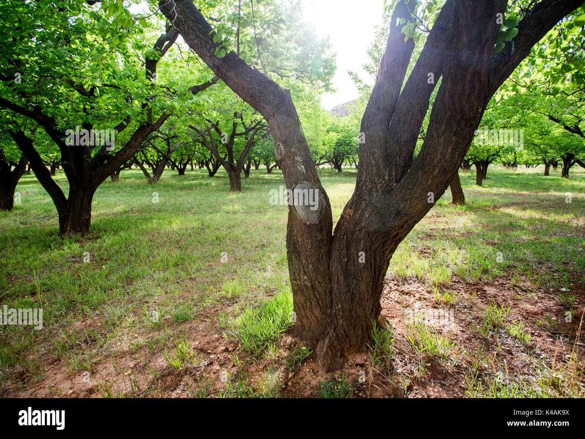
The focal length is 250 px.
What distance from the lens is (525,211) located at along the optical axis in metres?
9.56

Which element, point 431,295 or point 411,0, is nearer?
point 411,0

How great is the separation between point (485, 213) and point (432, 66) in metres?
9.53

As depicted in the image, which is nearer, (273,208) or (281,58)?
(281,58)

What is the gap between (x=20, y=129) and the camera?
6698 millimetres

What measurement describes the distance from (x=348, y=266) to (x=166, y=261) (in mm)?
4403

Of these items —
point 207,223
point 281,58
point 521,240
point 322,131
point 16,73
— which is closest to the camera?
point 281,58

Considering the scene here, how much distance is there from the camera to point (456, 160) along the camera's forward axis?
208 centimetres

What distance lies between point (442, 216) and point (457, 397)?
27.8 ft

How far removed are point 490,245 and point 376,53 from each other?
8612mm

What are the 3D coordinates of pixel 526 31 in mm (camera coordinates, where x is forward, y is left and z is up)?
(2002, -1887, 1511)

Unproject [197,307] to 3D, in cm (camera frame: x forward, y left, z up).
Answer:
(379, 143, -134)

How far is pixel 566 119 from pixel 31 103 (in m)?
23.6

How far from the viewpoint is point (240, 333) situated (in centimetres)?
304

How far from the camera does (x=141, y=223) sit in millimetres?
8747

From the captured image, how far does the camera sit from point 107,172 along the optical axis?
7.42 meters

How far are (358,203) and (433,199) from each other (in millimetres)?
656

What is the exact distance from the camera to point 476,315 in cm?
327

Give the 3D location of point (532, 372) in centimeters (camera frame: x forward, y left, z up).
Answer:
(232, -224, -143)

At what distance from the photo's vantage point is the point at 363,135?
8.47 ft

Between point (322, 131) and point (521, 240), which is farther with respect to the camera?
point (322, 131)

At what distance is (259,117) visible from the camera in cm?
1742

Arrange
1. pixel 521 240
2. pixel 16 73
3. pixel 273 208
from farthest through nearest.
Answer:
pixel 273 208 → pixel 521 240 → pixel 16 73
